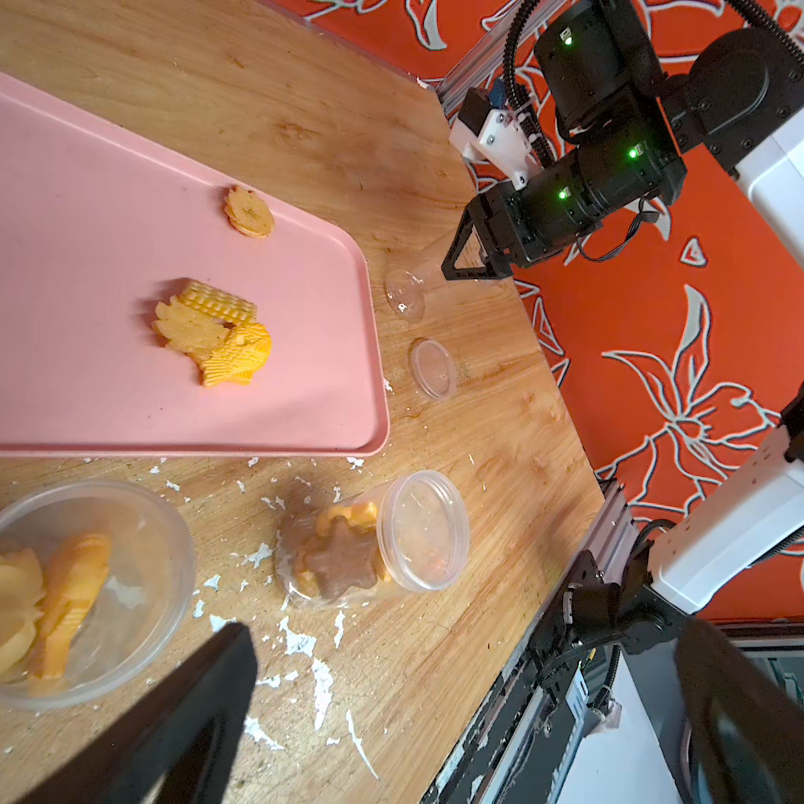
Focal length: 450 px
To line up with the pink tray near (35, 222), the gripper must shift left.
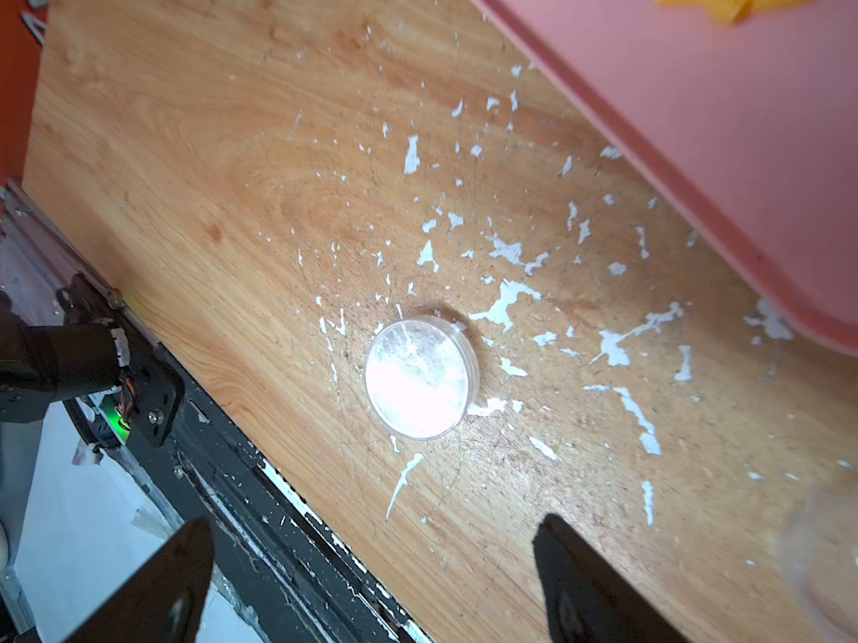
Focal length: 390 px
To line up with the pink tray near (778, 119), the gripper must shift right.
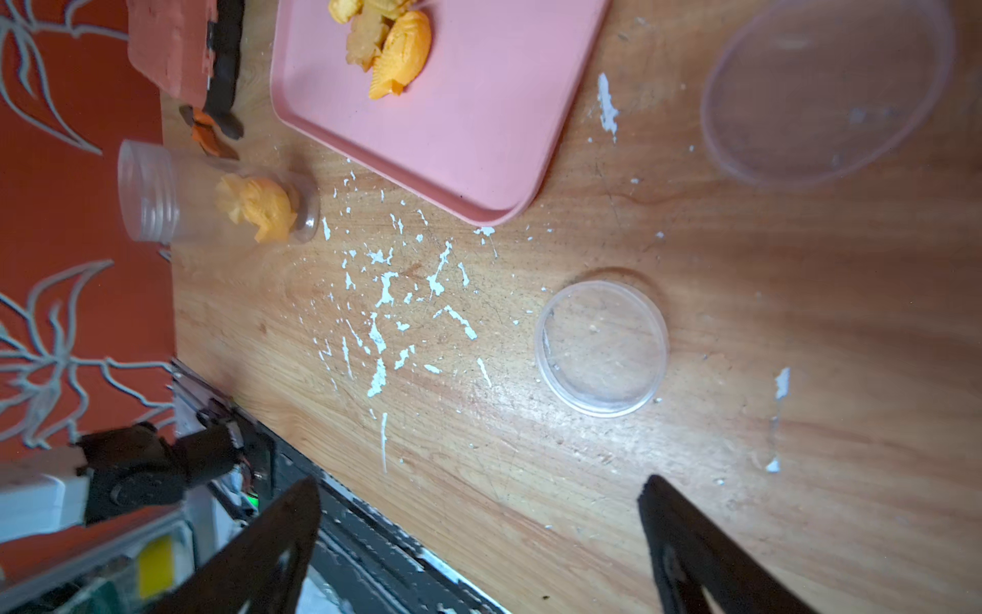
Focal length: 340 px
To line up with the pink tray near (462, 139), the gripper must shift left.
